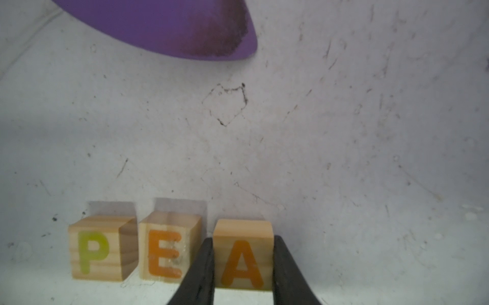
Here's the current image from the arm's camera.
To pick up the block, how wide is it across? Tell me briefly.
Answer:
0.029 m wide.
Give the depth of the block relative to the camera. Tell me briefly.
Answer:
I'd estimate 0.084 m.
